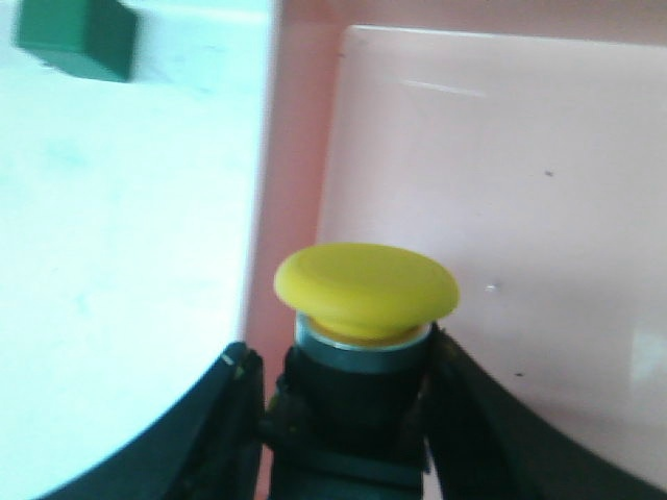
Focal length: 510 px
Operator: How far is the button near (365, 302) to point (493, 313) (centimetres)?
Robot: 22.1 cm
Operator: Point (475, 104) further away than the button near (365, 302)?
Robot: Yes
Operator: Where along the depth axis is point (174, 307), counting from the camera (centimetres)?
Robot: 33.5 cm
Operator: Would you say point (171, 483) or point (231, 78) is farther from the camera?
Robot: Point (231, 78)
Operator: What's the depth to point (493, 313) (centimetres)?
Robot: 29.6 cm
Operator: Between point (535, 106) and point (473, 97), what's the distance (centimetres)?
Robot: 3.5 cm
